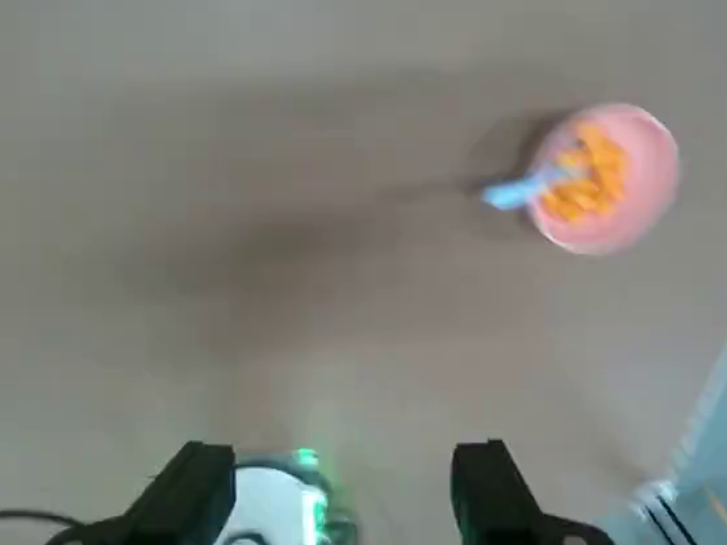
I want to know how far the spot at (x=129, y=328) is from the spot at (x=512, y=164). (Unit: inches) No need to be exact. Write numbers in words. sixteen inches
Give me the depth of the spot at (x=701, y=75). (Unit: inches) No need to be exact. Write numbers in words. nineteen inches
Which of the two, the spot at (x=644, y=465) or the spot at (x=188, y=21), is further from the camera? the spot at (x=644, y=465)
